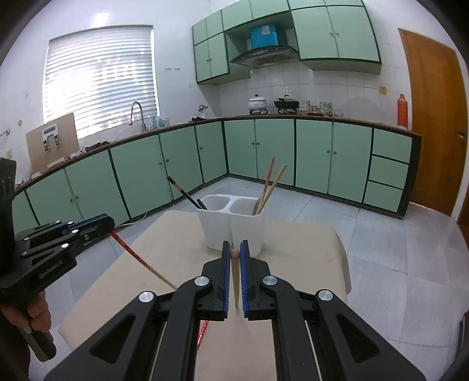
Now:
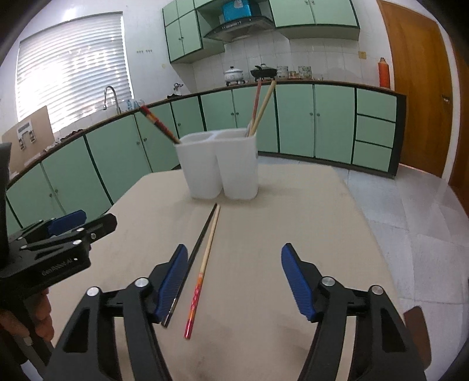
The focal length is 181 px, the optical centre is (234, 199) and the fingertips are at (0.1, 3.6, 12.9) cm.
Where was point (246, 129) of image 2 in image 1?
[257, 199]
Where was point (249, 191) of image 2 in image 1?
[254, 251]
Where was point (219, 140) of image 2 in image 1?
[233, 213]
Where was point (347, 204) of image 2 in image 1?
[333, 270]
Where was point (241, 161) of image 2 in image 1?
[250, 230]
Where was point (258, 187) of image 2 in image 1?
[262, 245]
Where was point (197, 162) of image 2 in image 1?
[214, 225]
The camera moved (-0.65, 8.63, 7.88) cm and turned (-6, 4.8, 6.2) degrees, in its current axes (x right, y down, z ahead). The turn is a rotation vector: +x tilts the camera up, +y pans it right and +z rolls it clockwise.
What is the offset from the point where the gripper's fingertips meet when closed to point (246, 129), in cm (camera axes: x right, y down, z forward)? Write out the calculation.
Match in image 1: (257, 199)
Lens distortion: too large to triangulate
Depth by eye ≈ 32.4 cm
Right of the camera ≈ 2.3 cm
Down from the camera ≈ -13.3 cm
Offset = (right, down, depth) - fingertips = (2.3, -13.3, 32.4) - (0.1, 3.6, 12.9) = (2.2, -16.9, 19.5) cm
Between the fingers? no
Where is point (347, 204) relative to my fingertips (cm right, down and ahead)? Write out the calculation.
Match in image 1: (333, 270)
Lens distortion: too large to triangulate
Depth by eye ≈ 28.0 cm
Right of the camera ≈ 20.4 cm
Down from the camera ≈ 0.8 cm
Offset = (right, down, depth) - fingertips = (20.4, 0.8, 28.0) - (0.1, 3.6, 12.9) = (20.3, -2.8, 15.1) cm
Between the fingers? no
